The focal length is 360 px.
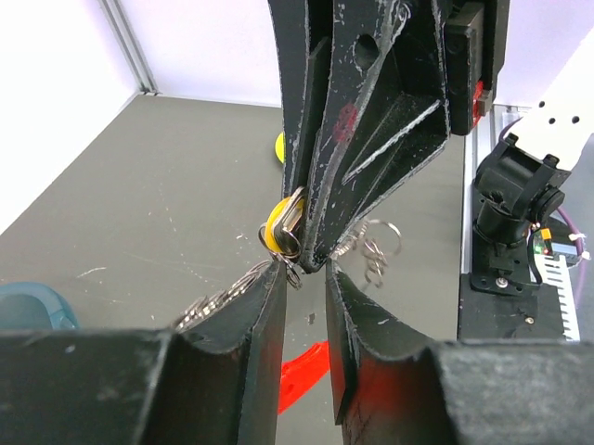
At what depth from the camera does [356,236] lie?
1.705 feet

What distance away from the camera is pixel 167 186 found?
625mm

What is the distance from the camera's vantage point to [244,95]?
0.823 m

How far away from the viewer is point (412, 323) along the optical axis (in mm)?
438

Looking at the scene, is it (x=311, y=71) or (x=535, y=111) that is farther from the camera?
(x=535, y=111)

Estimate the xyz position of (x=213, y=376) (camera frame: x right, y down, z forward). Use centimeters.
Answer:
(-1.1, 1.9, 4.6)

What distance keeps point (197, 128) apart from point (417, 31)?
674mm

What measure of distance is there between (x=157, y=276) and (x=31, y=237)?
9.71 inches

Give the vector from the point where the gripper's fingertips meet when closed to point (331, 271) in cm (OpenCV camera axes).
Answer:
(1.0, -0.2, -1.9)

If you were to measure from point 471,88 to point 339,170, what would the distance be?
5.4 cm

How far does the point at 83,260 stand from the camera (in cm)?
54.0

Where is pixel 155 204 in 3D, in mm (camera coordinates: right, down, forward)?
(-243, -31, 601)

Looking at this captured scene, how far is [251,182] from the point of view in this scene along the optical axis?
0.613m

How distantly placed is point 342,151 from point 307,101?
2.1cm

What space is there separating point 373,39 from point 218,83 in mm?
798

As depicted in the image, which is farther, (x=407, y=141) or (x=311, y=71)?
(x=407, y=141)

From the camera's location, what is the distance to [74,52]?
0.691 meters

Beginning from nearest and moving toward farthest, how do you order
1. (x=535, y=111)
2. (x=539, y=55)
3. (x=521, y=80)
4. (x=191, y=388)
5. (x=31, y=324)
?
(x=191, y=388)
(x=535, y=111)
(x=31, y=324)
(x=539, y=55)
(x=521, y=80)

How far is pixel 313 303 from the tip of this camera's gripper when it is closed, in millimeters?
327

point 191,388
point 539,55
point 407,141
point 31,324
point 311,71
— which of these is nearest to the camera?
point 191,388

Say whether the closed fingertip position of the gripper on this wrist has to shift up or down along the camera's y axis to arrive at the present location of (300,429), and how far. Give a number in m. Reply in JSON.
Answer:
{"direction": "down", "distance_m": 0.197}

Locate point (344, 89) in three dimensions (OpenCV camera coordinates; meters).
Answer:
(0.013, -0.040, 0.109)

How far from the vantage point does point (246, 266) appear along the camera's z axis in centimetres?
50.9

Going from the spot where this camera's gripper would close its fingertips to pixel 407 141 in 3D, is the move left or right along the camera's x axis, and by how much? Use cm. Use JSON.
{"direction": "right", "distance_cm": 4.4}

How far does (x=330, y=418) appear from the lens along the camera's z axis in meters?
0.380

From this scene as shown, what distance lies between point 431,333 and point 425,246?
126 millimetres

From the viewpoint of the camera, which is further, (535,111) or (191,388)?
(535,111)
